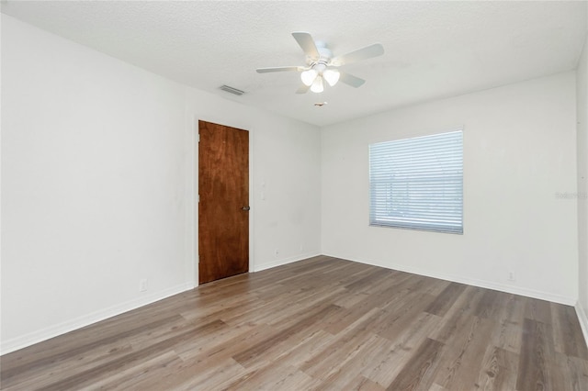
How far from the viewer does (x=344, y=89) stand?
3520 millimetres

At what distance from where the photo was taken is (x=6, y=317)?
212 cm

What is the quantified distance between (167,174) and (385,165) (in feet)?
11.2

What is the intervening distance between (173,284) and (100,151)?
5.70 ft

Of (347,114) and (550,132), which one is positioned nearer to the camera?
(550,132)

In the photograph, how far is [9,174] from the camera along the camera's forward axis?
2133 millimetres

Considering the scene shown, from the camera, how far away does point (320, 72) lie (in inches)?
95.9

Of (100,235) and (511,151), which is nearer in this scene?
(100,235)

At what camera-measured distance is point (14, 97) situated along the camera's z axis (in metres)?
2.16

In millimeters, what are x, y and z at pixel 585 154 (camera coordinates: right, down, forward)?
(2635, -369, 2393)

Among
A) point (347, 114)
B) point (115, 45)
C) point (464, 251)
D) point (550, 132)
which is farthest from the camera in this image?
point (347, 114)

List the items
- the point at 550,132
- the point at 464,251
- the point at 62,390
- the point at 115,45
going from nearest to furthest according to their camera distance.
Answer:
1. the point at 62,390
2. the point at 115,45
3. the point at 550,132
4. the point at 464,251

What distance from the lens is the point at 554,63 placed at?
9.19 ft

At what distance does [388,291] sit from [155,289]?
2.85 m

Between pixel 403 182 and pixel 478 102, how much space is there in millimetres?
1465

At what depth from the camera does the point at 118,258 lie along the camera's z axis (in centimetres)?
280

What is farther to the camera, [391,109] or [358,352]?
[391,109]

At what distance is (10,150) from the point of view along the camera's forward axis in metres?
2.13

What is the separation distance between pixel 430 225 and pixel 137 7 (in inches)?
170

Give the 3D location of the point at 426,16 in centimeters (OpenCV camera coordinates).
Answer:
(104, -141, 208)

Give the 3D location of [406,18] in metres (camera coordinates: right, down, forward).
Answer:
(0.89, -1.41, 2.11)

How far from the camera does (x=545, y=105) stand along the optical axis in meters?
3.12

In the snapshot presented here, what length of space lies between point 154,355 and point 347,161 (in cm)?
411
